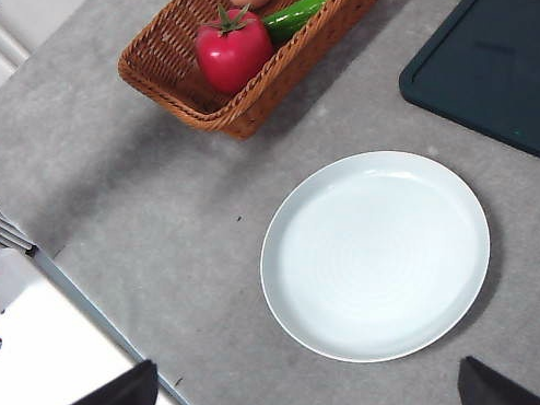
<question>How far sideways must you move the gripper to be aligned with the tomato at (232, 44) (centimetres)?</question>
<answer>The lateral move that lines the hand up with the tomato at (232, 44) is 7.0 cm left.</answer>
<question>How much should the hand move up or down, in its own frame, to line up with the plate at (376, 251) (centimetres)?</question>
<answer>The TCP, moving up or down in the gripper's own frame to center on the plate at (376, 251), needs to go 7.2 cm down.</answer>
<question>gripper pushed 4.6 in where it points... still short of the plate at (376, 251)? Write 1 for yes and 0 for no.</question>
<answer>1</answer>
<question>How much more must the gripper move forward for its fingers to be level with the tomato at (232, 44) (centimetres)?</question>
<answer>Along the tool axis, the tomato at (232, 44) sits beyond the tool tip by 39.2 cm.</answer>
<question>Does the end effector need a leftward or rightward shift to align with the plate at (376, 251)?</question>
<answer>The lateral correction needed for the plate at (376, 251) is to the right.</answer>
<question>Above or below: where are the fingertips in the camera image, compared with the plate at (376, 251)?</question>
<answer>In the camera image, the fingertips are below the plate at (376, 251).</answer>
